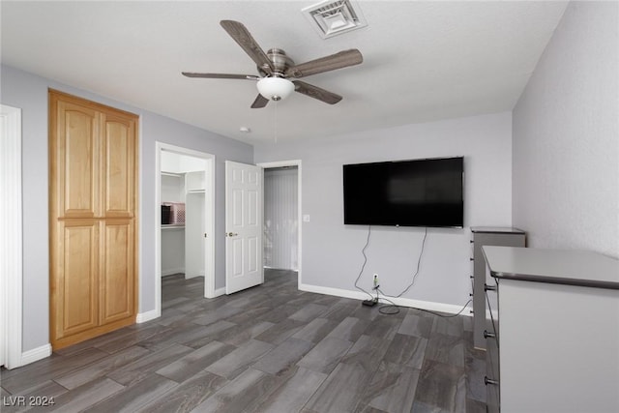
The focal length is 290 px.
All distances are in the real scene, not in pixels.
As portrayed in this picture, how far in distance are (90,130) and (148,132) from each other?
59 cm

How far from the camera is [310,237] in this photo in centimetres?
454

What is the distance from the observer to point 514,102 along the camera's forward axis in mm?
2973

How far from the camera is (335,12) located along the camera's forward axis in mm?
1639

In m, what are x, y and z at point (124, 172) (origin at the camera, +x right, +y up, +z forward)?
(-2.02, 0.37, 3.12)

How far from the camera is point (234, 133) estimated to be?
4277mm

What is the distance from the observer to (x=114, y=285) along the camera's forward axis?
3.05m

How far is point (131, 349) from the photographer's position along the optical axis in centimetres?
262

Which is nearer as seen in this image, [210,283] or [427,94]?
[427,94]

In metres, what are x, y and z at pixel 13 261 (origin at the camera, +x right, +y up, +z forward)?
(-2.40, -0.45, 2.32)

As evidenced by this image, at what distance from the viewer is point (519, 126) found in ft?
9.34

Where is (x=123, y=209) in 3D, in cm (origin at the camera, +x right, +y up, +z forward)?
(-202, -3, 311)

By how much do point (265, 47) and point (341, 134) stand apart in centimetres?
241

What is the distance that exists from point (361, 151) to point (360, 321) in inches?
90.0

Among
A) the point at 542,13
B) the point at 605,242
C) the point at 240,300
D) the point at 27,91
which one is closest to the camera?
the point at 605,242

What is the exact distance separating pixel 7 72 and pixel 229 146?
2.50 metres

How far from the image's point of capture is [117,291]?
307cm

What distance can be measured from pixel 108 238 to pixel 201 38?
2.28 m

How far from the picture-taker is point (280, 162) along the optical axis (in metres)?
4.77

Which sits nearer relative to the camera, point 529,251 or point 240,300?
point 529,251

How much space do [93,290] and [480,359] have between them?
3.67 m

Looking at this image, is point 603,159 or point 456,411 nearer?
point 603,159

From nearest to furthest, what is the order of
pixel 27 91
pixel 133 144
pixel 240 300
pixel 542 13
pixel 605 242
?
1. pixel 605 242
2. pixel 542 13
3. pixel 27 91
4. pixel 133 144
5. pixel 240 300
